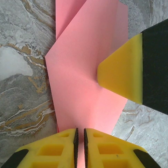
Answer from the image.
extra camera distance the folded pink paper near (84, 80) compared to the surface at (127, 50) = 35mm
farther target (the surface at (112, 93), the surface at (138, 15)) = the surface at (138, 15)
the surface at (19, 19) camera distance = 76mm
the folded pink paper near (84, 80) to the surface at (138, 15) dist = 119mm
the surface at (166, 78) ↔ the surface at (127, 50) distance = 23mm
the surface at (166, 78) camera depth = 63mm
